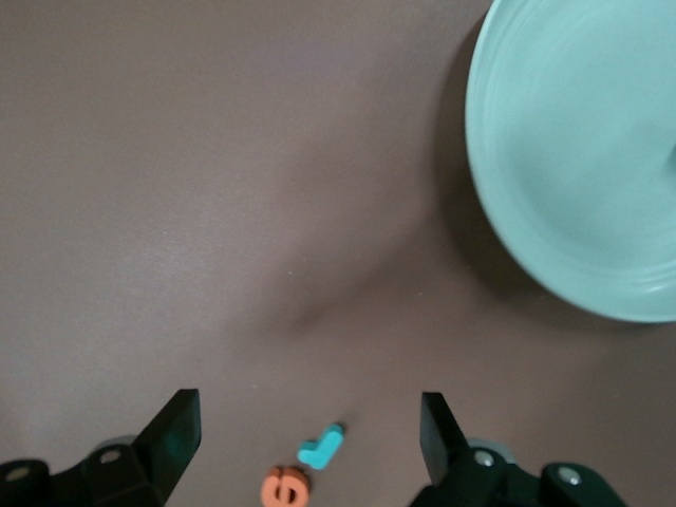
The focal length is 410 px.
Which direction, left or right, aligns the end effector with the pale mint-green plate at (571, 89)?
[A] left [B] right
B

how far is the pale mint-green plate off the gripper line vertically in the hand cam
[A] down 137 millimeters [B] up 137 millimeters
B

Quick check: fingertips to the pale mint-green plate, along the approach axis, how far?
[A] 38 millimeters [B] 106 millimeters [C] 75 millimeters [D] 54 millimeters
D

